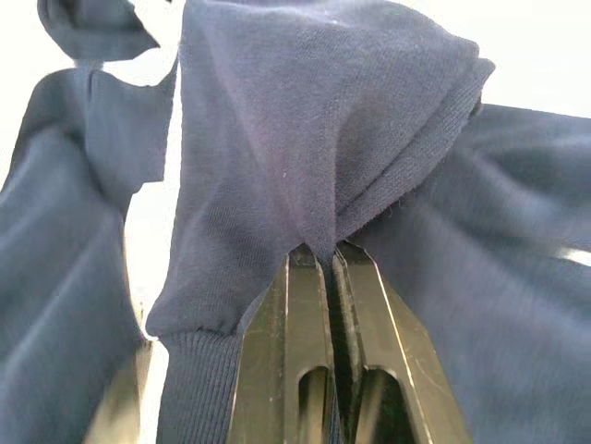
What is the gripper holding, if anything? It is pinching a fold of dark blue cloth between its fingers.
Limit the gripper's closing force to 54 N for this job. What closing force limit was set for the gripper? 54 N
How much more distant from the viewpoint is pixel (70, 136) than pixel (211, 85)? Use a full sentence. The additional distance from the camera to pixel (70, 136), beyond pixel (211, 85), is 0.048 m.
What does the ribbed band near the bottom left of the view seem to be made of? It seems to be made of knitted fabric.
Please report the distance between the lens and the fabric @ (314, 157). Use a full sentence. The distance between the lens and the fabric @ (314, 157) is 0.084 m.
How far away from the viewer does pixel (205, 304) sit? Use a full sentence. Measured from the camera, pixel (205, 304) is 0.099 m away.
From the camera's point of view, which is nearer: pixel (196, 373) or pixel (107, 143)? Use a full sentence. Looking at pixel (196, 373) and pixel (107, 143), the camera sits closer to pixel (196, 373).
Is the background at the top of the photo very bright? Yes, the background there is bright white.
